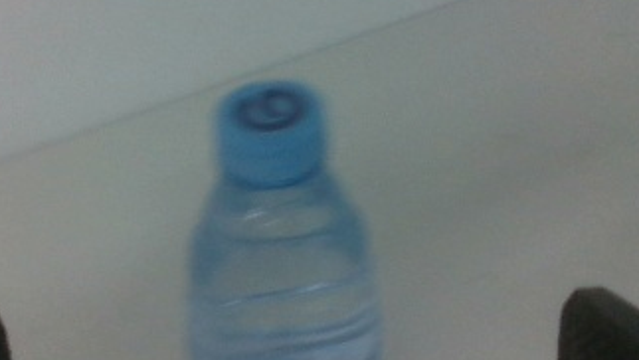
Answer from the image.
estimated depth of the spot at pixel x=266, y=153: 0.25 meters
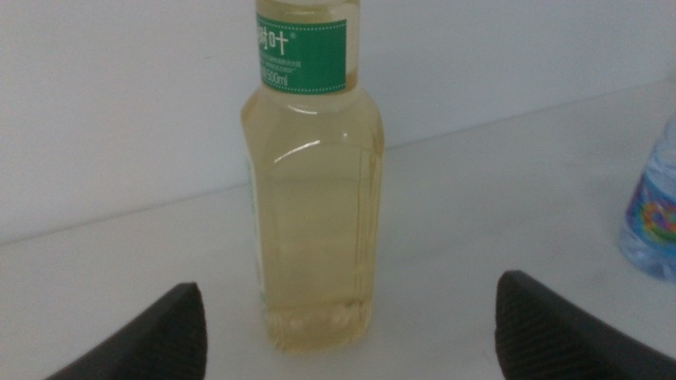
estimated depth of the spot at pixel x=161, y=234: 0.36 meters
